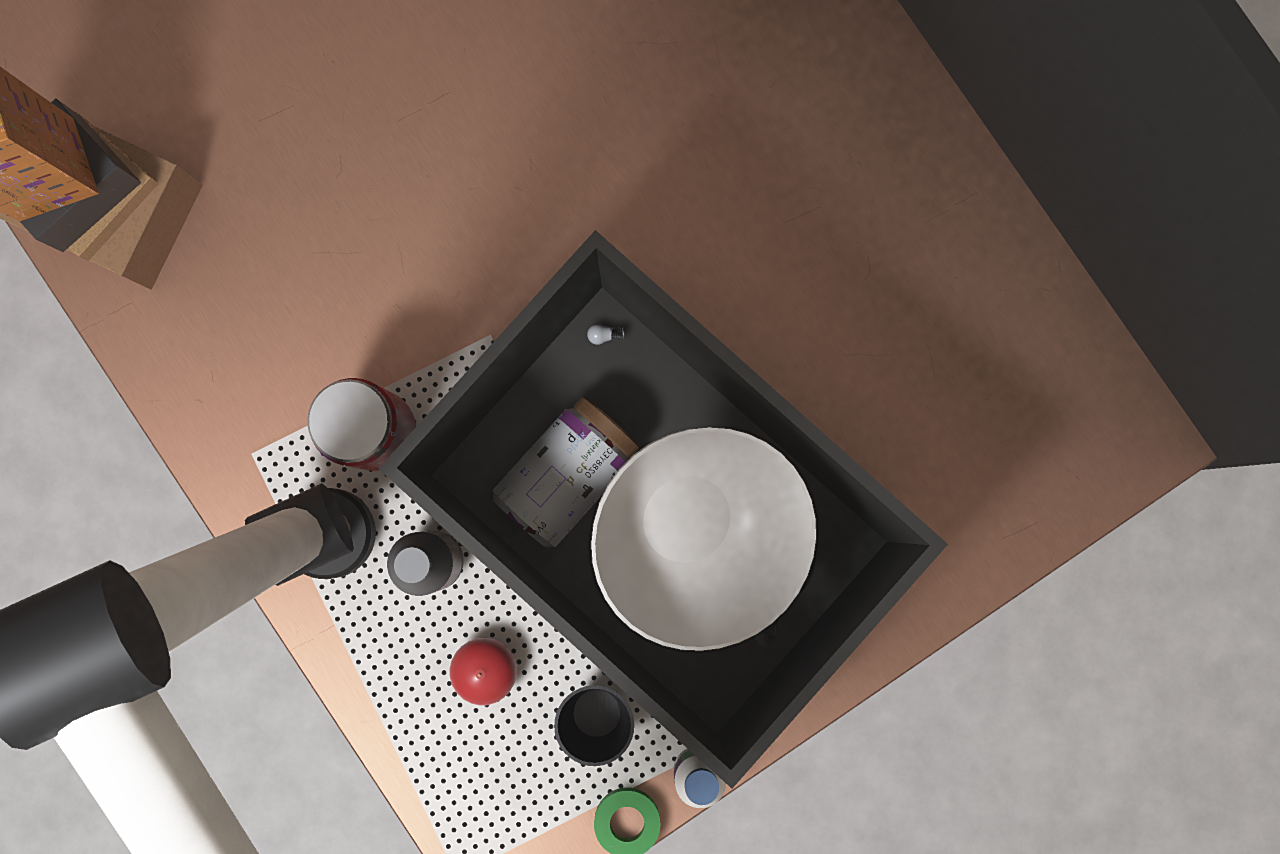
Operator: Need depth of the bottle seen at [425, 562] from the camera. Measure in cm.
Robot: roughly 133 centimetres
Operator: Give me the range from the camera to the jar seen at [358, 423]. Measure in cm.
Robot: roughly 133 centimetres
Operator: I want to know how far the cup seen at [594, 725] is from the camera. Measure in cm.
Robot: roughly 146 centimetres
